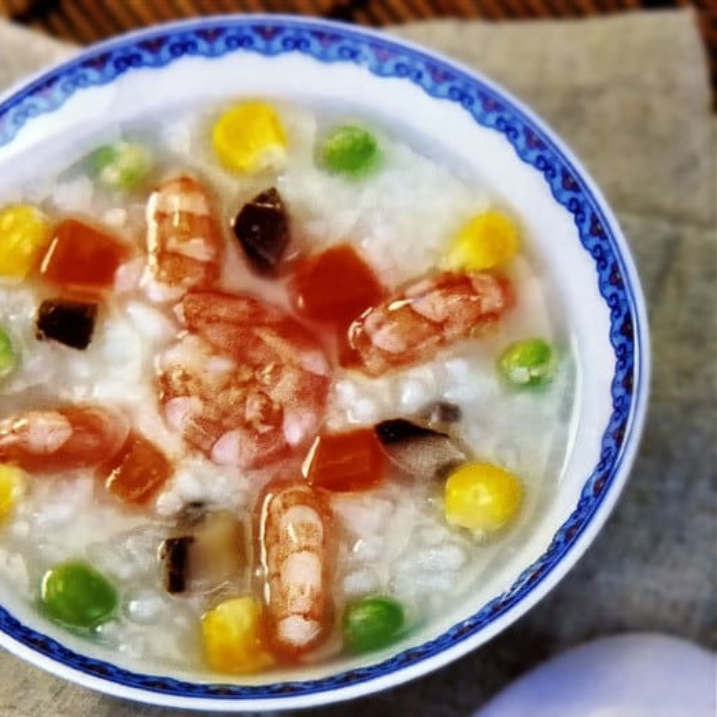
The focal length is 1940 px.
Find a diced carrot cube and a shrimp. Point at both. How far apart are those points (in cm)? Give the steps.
Diced carrot cube: at (336, 287), depth: about 25.5 cm
Shrimp: at (296, 565), depth: about 24.2 cm
Difference in the image plane: about 3.6 cm
Depth difference = 25.5 - 24.2 = 1.3 cm
Total distance = sqrt(difference in the image plane^2 + depth difference^2) = sqrt(3.6^2 + 1.3^2) = 3.8 cm
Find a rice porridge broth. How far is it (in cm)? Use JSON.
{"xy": [167, 347], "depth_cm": 25.4}
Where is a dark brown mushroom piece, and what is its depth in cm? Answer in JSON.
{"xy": [420, 448], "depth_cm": 24.7}
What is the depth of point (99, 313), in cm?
25.6
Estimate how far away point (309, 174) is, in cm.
26.3
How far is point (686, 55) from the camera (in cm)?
29.6
